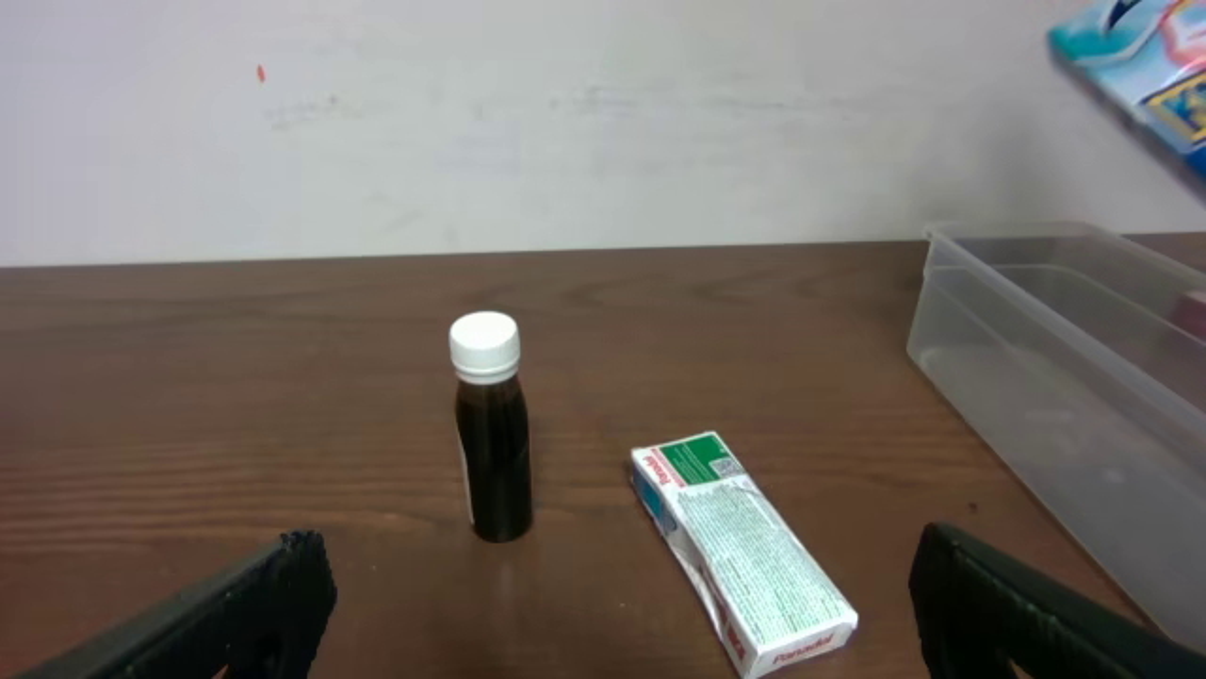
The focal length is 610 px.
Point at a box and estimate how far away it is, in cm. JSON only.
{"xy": [784, 619], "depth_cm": 24.0}
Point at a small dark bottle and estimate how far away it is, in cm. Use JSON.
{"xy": [483, 336], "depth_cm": 25.8}
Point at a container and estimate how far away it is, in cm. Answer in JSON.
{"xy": [1058, 347], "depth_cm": 31.0}
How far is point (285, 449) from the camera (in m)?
0.362
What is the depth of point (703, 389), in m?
0.420
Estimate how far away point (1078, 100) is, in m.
0.591
